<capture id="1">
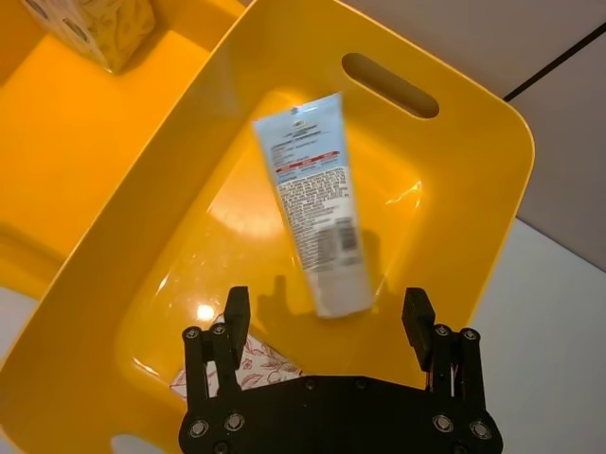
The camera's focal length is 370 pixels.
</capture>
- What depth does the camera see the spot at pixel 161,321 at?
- The spot at pixel 161,321 appears at a camera distance of 30.2 centimetres.
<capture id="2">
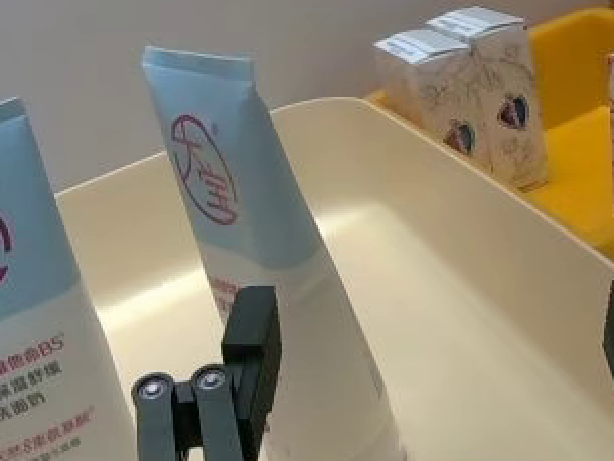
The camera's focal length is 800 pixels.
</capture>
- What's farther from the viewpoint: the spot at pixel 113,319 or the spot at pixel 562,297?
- Of the spot at pixel 113,319 and the spot at pixel 562,297, the one sitting further away is the spot at pixel 113,319.
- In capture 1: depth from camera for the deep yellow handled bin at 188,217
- Judging by eye, the deep yellow handled bin at 188,217 is 31.1 centimetres from the camera.
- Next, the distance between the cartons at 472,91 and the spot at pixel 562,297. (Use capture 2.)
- distance from the cartons at 472,91 to the spot at pixel 562,297 is roughly 16.6 centimetres
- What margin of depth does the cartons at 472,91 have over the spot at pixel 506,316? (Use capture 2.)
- The difference in camera distance, the cartons at 472,91 minus the spot at pixel 506,316, is 7.2 centimetres.
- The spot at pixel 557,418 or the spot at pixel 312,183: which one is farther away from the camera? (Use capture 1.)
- Seen from the camera, of the spot at pixel 557,418 and the spot at pixel 312,183 the further one is the spot at pixel 557,418.
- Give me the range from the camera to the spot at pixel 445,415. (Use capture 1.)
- The distance from the camera to the spot at pixel 445,415 is 11.4 centimetres.
